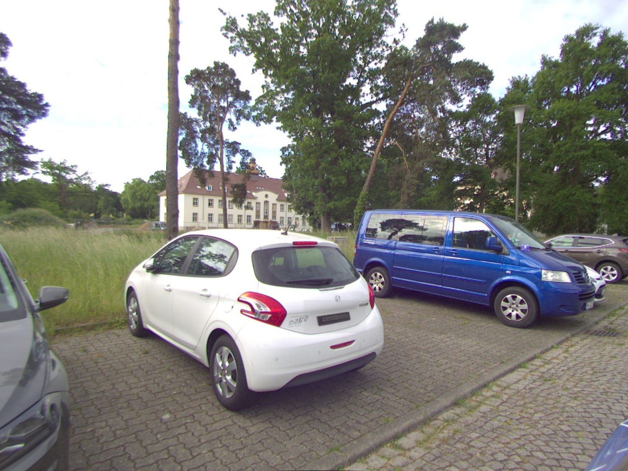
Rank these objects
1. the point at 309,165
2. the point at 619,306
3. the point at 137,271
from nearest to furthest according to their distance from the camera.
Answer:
the point at 137,271 → the point at 619,306 → the point at 309,165

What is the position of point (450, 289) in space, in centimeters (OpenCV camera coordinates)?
(262, 100, 745)

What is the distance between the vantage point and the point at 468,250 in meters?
7.21

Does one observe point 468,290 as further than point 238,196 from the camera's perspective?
No

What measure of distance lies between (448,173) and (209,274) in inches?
1657

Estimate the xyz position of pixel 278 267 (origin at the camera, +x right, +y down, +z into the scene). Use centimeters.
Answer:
(-32, 28, 350)

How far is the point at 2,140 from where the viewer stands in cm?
3708

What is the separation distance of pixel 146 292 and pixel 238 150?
46.8 m

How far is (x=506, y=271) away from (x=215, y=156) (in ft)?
160

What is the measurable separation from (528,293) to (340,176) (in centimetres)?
3206

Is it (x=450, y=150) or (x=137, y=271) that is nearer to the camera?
(x=137, y=271)

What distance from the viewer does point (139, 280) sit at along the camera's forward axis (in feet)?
16.7

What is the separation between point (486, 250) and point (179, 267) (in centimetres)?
528

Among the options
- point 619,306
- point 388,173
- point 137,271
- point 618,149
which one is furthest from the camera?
point 618,149

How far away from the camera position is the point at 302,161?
1605 inches

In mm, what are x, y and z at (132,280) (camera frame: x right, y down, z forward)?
(-2455, 589, 5305)

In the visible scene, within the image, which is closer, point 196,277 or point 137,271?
point 196,277

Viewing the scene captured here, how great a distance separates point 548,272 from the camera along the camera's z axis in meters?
5.99

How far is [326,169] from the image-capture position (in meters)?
38.5

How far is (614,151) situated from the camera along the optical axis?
44019 mm

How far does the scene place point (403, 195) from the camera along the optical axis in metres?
36.6

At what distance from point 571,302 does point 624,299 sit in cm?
468

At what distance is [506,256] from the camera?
671 centimetres
